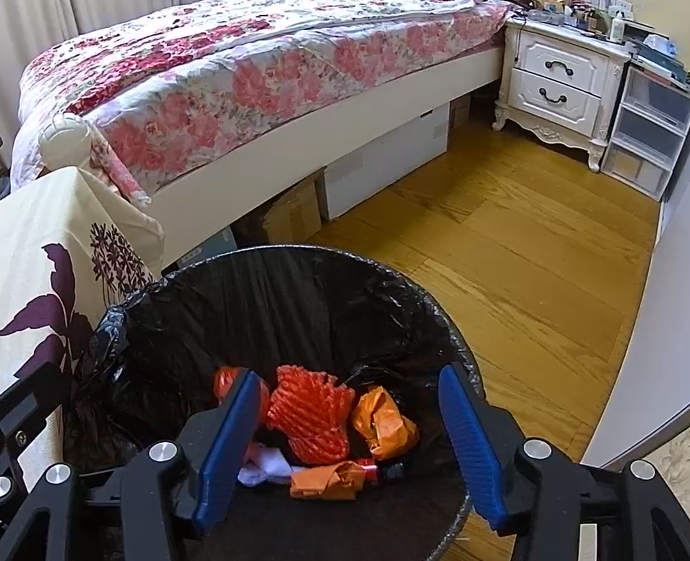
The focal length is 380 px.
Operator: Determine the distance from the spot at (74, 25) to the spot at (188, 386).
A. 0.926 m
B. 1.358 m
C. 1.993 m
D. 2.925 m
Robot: D.
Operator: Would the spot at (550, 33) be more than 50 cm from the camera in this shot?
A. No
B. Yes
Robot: B.
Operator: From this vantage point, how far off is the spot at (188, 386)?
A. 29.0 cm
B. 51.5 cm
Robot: A.
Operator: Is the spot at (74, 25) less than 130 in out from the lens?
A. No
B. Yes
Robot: B.
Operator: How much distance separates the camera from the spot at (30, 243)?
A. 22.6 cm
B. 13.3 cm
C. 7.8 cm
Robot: A.
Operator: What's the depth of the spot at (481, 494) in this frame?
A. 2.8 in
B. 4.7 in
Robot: A.
